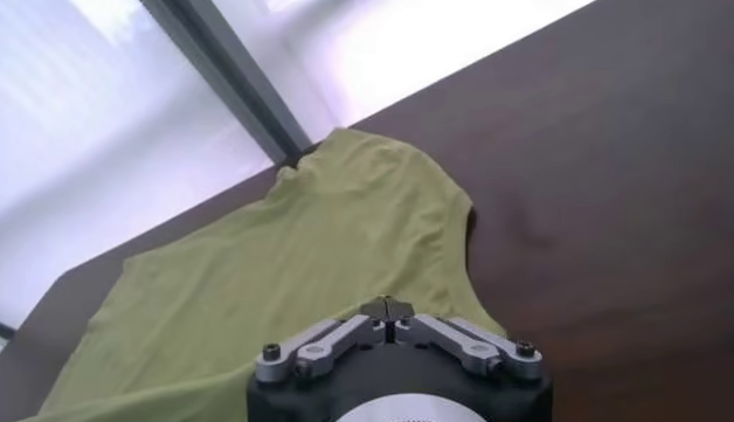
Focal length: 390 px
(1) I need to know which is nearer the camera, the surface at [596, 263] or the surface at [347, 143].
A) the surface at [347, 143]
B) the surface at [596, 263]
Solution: B) the surface at [596, 263]
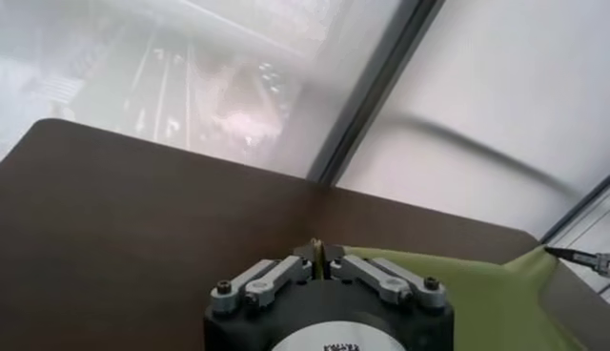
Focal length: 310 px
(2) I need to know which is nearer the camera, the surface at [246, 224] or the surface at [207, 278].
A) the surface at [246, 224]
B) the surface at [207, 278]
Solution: B) the surface at [207, 278]
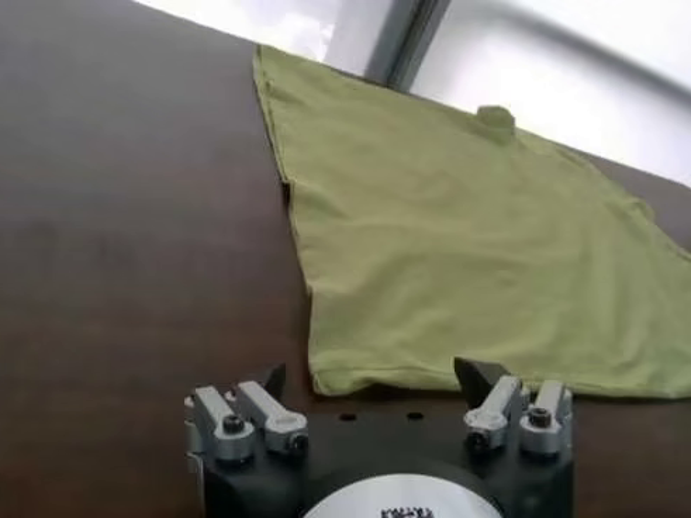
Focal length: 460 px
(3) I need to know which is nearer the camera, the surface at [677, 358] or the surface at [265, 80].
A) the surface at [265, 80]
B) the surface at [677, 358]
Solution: B) the surface at [677, 358]
